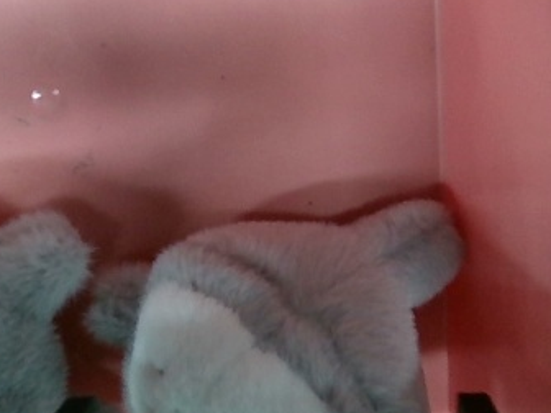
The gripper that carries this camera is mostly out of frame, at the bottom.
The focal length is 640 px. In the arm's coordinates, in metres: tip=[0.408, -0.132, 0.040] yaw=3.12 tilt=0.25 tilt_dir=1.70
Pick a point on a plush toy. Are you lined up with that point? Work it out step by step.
Plush toy: at (274, 389)
Where the gripper would land: (278, 408)
Offset right in the image ≈ 0.000 m
Offset up in the image ≈ 0.021 m
Image right, in the arm's axes = (cos(yaw), sin(yaw)) = (cos(3.12), sin(3.12)) = (-1.000, 0.022)
Image up, in the arm's axes = (-sin(yaw), cos(yaw)) = (-0.022, -1.000)
Move = offset right · image right + offset up · image up = 0.000 · (-1.000, 0.022) + 0.021 · (-0.022, -1.000) = (0.000, -0.021) m
Goal = tip + move = (0.408, -0.132) + (0.000, -0.021) = (0.408, -0.153) m
Length of the move = √(0.000² + (-0.021)²) = 0.021 m
Lined up (within 0.02 m)? 0.021 ≥ 0.02, so no
